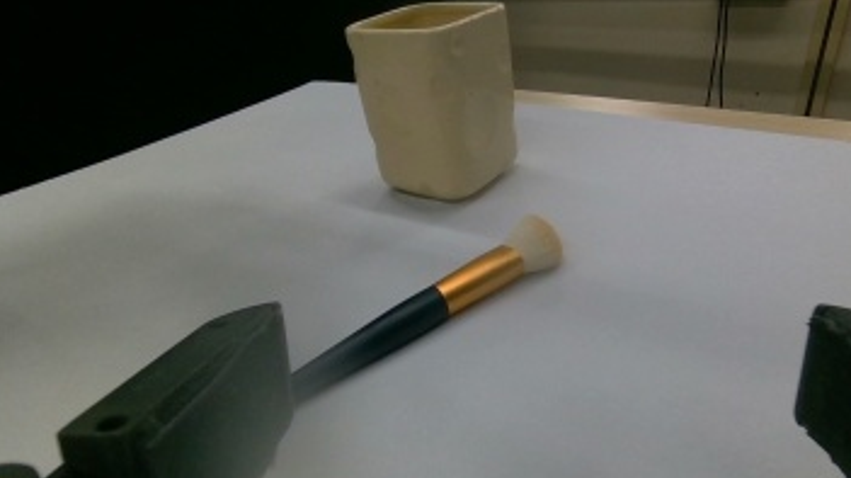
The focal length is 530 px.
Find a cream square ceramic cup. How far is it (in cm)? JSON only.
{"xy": [432, 47], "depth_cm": 28.8}
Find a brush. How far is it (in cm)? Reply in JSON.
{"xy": [527, 255], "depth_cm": 26.6}
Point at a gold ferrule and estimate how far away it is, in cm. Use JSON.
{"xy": [493, 268], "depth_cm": 26.0}
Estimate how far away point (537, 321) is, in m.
0.24
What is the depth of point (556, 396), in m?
0.21
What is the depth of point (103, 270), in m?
0.33
